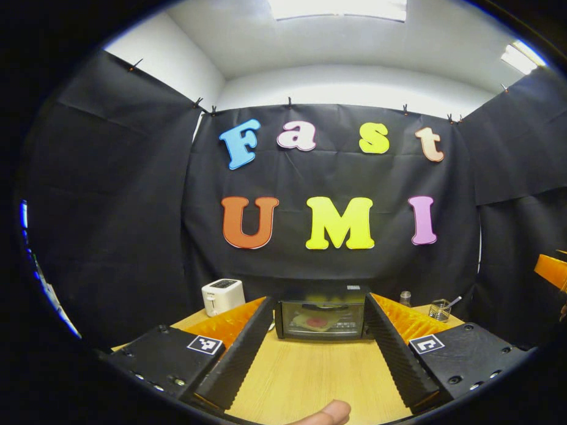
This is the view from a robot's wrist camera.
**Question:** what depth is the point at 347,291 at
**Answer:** 60.2 cm.

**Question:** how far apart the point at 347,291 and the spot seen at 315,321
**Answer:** 16.5 cm.

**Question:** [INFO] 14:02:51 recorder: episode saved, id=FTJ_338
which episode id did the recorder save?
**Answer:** FTJ_338

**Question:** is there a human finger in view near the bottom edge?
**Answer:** Yes, a fingertip is visible.

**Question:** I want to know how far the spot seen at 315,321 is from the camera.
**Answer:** 54.1 cm.

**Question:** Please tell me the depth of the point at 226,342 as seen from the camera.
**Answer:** 7.8 cm.

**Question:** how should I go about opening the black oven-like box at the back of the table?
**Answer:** Grip the door handle, pull gently.

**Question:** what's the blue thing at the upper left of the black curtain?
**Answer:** It's a big blue letter F.

